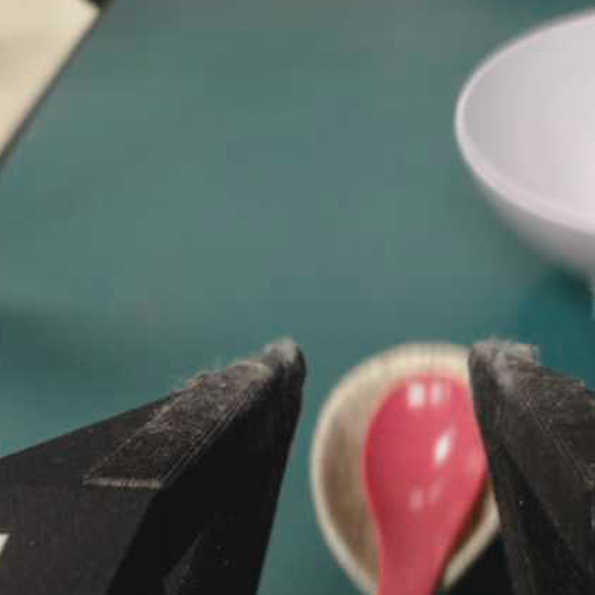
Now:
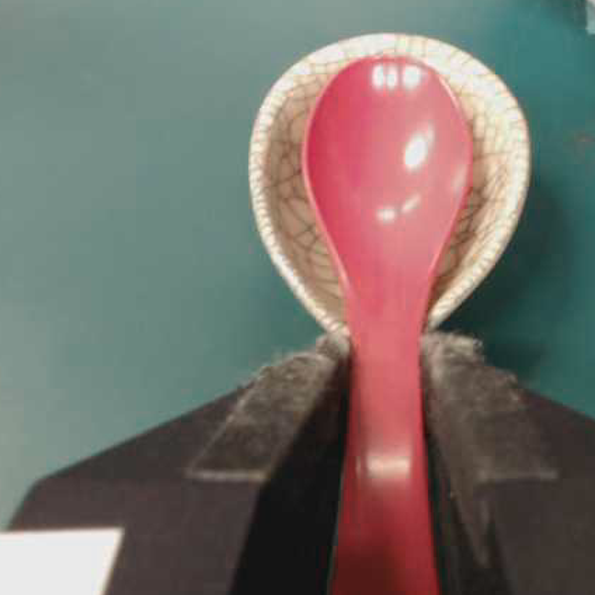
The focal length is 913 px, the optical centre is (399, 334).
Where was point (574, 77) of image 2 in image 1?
[583, 357]
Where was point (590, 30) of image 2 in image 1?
[594, 318]
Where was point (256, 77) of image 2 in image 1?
[328, 383]
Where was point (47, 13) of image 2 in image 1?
[176, 347]
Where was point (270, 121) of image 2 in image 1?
[327, 430]
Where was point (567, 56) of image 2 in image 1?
[577, 340]
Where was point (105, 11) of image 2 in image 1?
[218, 341]
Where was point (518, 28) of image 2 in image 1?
[537, 320]
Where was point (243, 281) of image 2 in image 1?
[314, 554]
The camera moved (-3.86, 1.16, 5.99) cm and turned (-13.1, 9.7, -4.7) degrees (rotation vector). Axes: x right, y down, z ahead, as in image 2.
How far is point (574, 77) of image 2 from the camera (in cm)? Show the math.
Same point in image 1: (583, 357)
Lens distortion: small
Corrected for the turn = (583, 357) rotated by (13.1, -9.7, 4.7) degrees = (434, 156)
Parallax in x = 434 - 574 = -140 px
Pixels from centre = 434 - 399 = 35 px
Depth = (focal length · move right - pixels from centre · move ahead) / parallax = (913 · (-3.86) - 35 · 5.99) / (-140) = (-3524.18 - 209.65) / (-140) = -3733.83 / (-140) = 26.7 cm
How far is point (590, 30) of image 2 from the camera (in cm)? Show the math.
Same point in image 1: (594, 318)
Lens distortion: small
Corrected for the turn = (594, 318) rotated by (13.1, -9.7, 4.7) degrees = (449, 117)
Parallax in x = 449 - 590 = -141 px
Pixels from centre = 449 - 399 = 50 px
Depth = (focal length · move right - pixels from centre · move ahead) / parallax = (913 · (-3.86) - 50 · 5.99) / (-141) = (-3524.18 - 299.5) / (-141) = -3823.68 / (-141) = 27.1 cm
